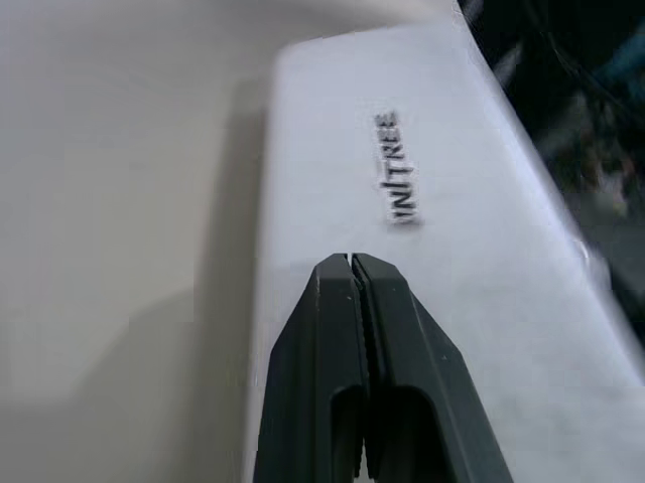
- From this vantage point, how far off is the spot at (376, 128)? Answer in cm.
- 12.5 centimetres
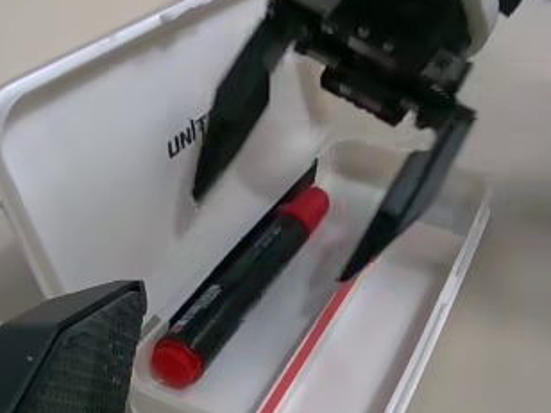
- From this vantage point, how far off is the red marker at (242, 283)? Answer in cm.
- 27.0 centimetres
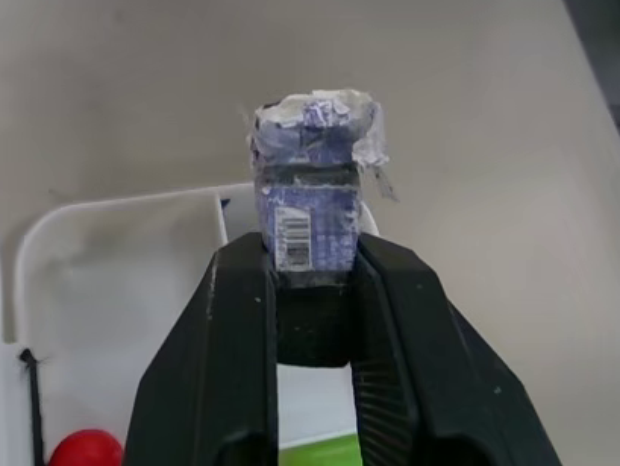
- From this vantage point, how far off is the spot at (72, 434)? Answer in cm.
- 13.5 centimetres
